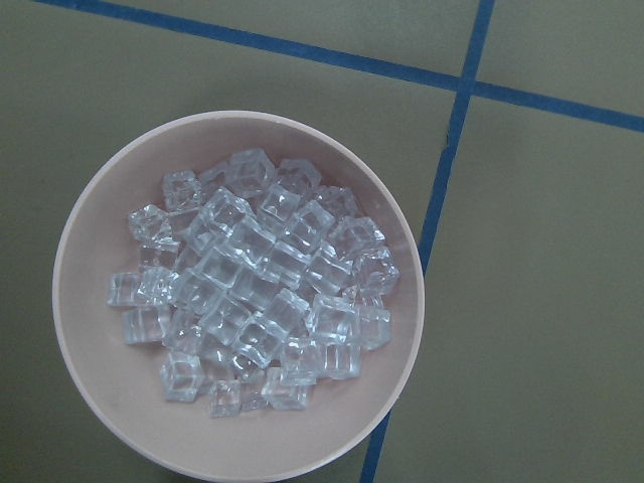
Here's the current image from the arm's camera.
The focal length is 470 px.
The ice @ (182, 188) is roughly 2 centimeters across.
